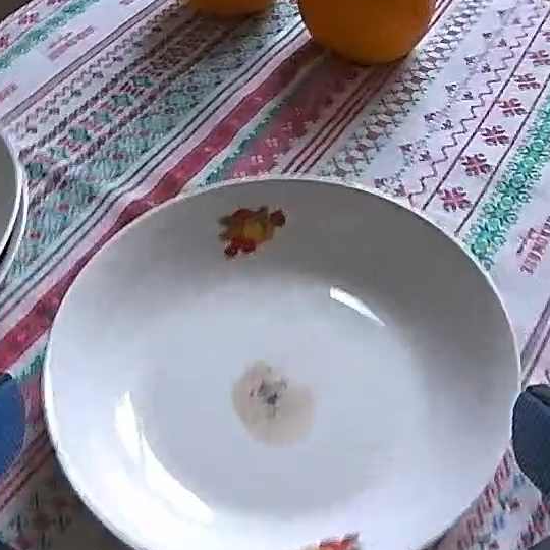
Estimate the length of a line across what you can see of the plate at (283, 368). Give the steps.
True size ≈ 17.8 cm
Edges: (43, 383), (518, 383)
Size in the image = 518 - 43 = 475 px
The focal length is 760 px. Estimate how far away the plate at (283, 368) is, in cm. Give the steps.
Distance = focal length * true size / size in the image = 760 * 17.8 / 475 = 28.5 cm
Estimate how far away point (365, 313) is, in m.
0.327
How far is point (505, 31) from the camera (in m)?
0.464
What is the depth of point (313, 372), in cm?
30.9
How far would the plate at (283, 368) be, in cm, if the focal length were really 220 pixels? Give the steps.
Distance = focal length * true size / size in the image = 220 * 17.8 / 475 = 8.2 cm
